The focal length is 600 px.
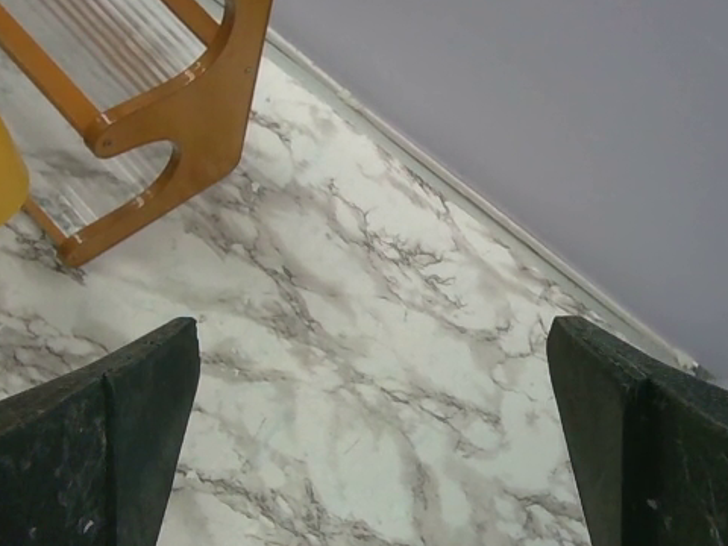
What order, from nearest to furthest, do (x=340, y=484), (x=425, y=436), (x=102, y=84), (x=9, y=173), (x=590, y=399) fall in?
(x=590, y=399) → (x=9, y=173) → (x=340, y=484) → (x=425, y=436) → (x=102, y=84)

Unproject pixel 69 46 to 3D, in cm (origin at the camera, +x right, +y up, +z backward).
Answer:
(-30.3, 23.4, -62.2)

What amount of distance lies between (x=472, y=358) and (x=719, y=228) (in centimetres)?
27.4

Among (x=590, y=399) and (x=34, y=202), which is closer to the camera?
(x=590, y=399)

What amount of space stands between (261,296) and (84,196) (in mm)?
187

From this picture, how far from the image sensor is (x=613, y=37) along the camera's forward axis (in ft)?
1.60

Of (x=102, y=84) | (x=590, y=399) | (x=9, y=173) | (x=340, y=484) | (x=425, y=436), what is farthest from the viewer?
(x=102, y=84)

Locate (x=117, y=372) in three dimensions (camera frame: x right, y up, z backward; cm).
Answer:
(-4.3, -1.7, -10.8)

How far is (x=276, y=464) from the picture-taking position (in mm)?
516

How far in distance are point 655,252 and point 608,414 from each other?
0.58m

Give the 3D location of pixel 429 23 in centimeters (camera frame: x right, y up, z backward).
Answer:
(6.6, 25.0, -58.6)

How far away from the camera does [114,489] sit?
106mm

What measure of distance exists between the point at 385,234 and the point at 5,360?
0.36 m

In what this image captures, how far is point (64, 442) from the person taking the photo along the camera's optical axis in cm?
9.0

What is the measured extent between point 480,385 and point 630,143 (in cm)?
27.8

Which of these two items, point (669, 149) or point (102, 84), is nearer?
point (669, 149)

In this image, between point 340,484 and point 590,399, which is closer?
point 590,399

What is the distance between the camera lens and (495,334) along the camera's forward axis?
0.63 m

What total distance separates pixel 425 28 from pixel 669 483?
58.1 centimetres

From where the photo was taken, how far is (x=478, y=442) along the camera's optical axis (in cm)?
57.4

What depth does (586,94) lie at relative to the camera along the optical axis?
1.773 ft

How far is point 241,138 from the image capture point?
573mm

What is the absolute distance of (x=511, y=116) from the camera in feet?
1.99
